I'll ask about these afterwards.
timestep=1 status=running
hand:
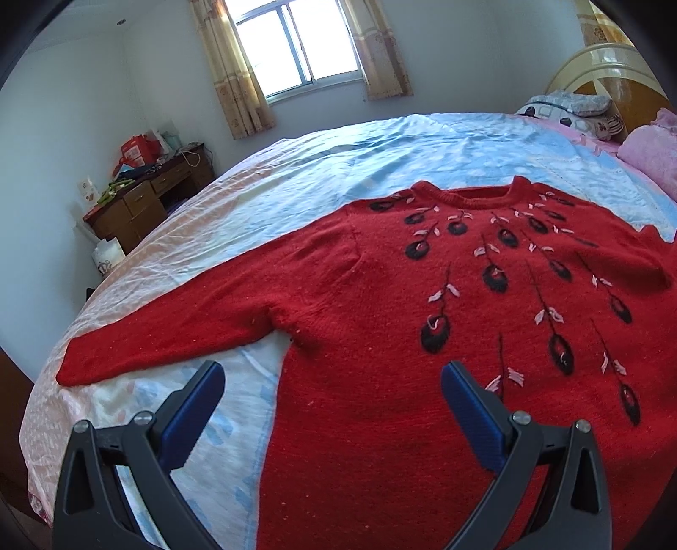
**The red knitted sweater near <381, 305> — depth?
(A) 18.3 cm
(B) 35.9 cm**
(A)

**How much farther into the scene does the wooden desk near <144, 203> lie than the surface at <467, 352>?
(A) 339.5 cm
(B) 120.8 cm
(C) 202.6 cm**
(B)

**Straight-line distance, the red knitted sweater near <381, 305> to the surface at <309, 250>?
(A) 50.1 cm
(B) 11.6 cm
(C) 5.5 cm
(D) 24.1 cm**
(B)

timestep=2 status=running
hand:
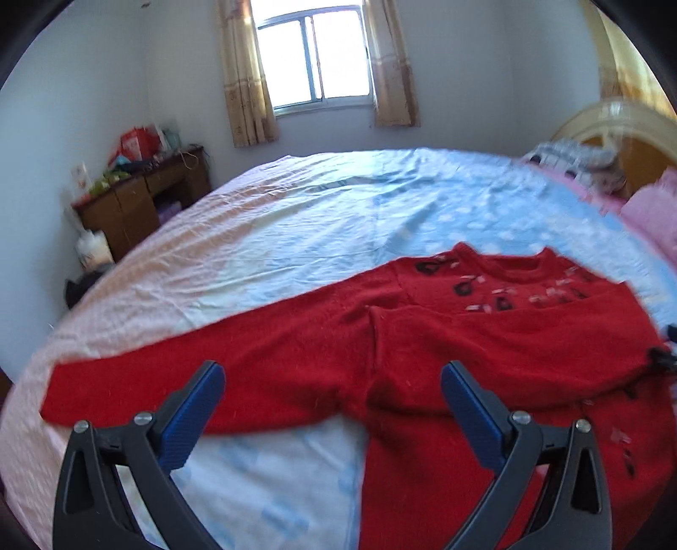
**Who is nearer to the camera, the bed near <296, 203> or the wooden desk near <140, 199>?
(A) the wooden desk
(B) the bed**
(B)

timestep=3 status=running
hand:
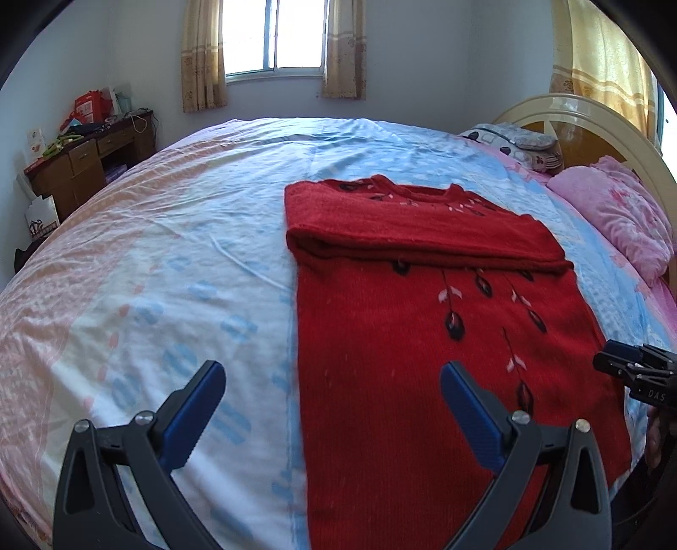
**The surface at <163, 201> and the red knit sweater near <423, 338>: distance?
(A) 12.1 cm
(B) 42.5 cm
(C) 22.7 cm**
(B)

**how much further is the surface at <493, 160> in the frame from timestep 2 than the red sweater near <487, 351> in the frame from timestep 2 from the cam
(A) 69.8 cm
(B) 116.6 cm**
(A)

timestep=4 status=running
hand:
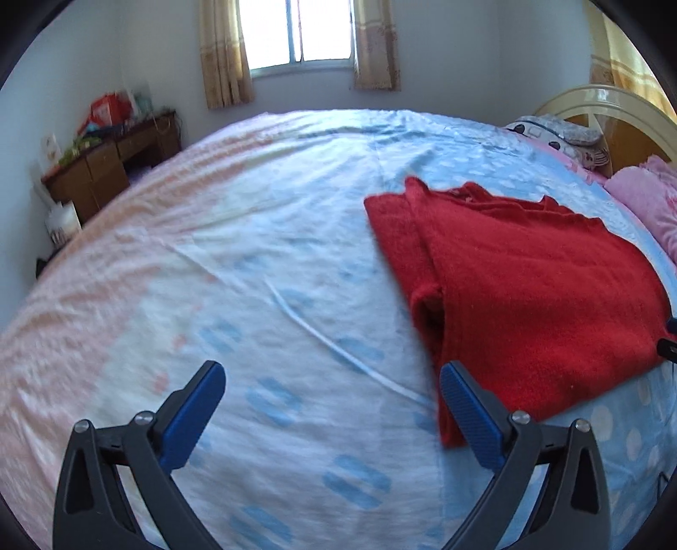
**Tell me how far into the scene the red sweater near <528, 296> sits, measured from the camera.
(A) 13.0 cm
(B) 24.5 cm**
(A)

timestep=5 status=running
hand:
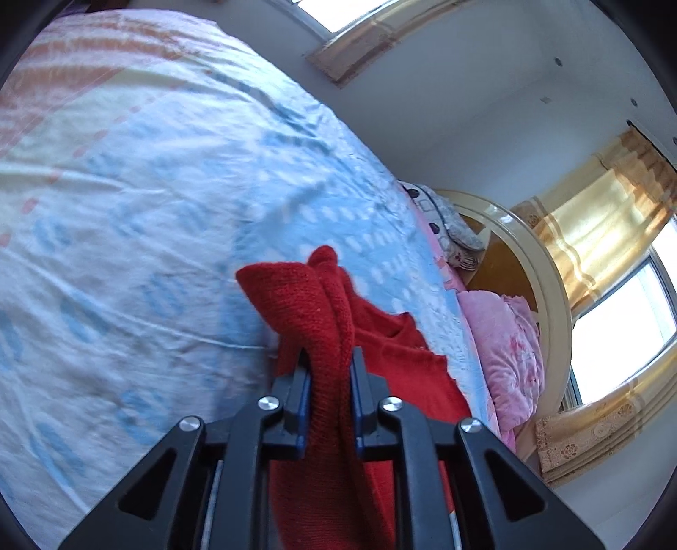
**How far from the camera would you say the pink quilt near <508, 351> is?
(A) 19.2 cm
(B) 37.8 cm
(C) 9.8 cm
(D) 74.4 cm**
(D)

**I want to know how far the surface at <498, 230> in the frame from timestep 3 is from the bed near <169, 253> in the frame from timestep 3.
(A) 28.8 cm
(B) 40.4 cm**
(B)

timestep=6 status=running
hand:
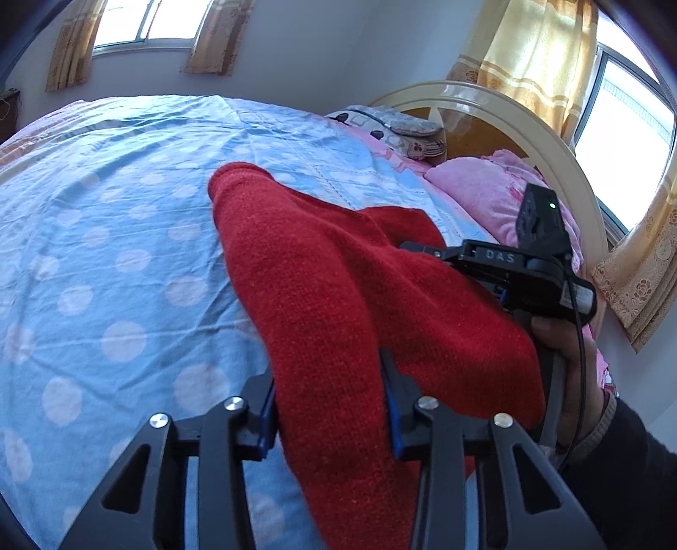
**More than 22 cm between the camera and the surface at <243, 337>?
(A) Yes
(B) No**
(B)

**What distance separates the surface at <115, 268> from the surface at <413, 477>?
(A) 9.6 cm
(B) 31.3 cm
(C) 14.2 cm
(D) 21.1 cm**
(D)

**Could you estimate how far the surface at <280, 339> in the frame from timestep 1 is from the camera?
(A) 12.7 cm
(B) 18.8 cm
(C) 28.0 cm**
(B)

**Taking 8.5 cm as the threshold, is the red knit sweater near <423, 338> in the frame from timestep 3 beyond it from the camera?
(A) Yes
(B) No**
(A)

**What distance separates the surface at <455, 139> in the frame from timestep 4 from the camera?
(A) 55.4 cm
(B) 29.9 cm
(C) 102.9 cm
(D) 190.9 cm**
(A)

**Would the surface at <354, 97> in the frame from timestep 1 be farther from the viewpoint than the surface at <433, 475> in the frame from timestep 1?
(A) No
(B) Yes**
(B)

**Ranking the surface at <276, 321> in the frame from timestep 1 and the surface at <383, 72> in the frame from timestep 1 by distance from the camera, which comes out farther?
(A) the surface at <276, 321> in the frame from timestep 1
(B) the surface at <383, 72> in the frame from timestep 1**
(B)

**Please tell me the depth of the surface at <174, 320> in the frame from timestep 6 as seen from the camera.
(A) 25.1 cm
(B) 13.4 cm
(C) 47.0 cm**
(B)

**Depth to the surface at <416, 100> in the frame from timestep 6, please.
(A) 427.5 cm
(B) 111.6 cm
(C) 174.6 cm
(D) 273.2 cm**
(B)

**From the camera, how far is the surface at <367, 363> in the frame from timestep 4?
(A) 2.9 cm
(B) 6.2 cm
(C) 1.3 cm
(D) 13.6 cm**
(D)

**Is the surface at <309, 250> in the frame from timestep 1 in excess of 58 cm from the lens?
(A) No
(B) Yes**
(A)

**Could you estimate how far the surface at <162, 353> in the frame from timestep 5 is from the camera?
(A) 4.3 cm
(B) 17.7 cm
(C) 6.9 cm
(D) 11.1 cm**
(D)

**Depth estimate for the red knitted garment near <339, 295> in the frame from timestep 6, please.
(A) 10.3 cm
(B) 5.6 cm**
(A)

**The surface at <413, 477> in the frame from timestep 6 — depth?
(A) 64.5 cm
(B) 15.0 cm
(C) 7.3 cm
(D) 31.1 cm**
(C)

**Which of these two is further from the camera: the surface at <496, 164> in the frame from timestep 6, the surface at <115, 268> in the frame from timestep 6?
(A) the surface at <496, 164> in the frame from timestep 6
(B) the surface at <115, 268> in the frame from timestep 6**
(A)

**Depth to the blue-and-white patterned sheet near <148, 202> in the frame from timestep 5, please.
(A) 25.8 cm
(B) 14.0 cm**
(B)

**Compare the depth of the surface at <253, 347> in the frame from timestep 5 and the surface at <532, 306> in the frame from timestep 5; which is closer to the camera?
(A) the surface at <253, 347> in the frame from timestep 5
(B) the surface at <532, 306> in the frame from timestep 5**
(A)

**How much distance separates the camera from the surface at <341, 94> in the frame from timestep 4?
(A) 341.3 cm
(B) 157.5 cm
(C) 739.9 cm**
(B)

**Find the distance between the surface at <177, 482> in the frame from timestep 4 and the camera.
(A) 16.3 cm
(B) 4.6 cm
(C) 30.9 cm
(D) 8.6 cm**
(D)

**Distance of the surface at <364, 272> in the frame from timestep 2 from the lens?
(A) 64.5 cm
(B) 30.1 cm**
(B)

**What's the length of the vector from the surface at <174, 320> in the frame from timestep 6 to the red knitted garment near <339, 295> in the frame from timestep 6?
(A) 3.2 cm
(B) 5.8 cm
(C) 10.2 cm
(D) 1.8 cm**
(C)

